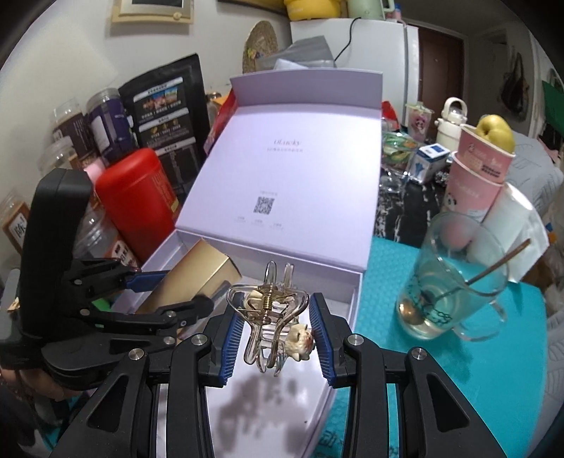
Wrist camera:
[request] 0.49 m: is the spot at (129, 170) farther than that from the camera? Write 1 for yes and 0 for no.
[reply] 0
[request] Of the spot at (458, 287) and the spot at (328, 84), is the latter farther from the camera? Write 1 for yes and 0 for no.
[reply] 1
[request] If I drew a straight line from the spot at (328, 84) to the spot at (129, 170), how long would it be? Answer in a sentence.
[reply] The spot at (328, 84) and the spot at (129, 170) sit about 0.274 m from each other.
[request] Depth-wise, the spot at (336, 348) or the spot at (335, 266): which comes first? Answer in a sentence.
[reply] Of the spot at (336, 348) and the spot at (335, 266), the lower depth value goes to the spot at (336, 348).
